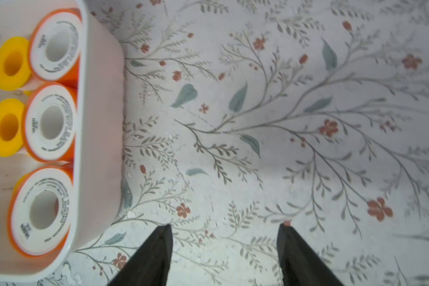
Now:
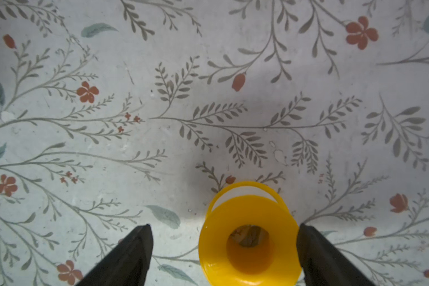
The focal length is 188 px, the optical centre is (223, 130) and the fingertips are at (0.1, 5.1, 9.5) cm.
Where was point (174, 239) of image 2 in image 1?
out of view
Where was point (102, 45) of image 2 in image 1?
[197, 182]
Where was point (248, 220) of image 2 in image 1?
out of view
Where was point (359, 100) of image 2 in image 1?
[378, 259]
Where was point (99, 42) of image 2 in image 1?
[195, 180]
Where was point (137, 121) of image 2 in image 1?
[212, 237]
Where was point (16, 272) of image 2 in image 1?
out of view
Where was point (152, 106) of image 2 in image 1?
[224, 229]
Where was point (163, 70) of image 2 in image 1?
[234, 206]
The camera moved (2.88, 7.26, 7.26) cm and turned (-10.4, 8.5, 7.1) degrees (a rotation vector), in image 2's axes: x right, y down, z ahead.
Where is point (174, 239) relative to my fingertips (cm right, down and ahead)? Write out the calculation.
Same point in image 1: out of view, so can't triangulate
Depth: about 13.3 cm
Right of the camera: about -3.5 cm
Down from the camera: about 7.2 cm
From the fingertips = (right, down, depth) - fingertips = (-3.5, 7.2, 13.3) - (0.1, 5.1, 9.5) = (-3.6, 2.1, 3.8) cm
Between the fingers? no
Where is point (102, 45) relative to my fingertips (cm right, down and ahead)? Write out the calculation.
Same point in image 1: (197, 182)
Lens distortion: small, but non-square pixels can throw off triangulation
Depth: about 12.6 cm
Right of the camera: about -8.1 cm
Down from the camera: about -5.3 cm
From the fingertips = (right, down, depth) - fingertips = (-8.1, -5.3, 12.6) - (0.1, 5.1, 9.5) = (-8.2, -10.4, 3.1) cm
Between the fingers? no
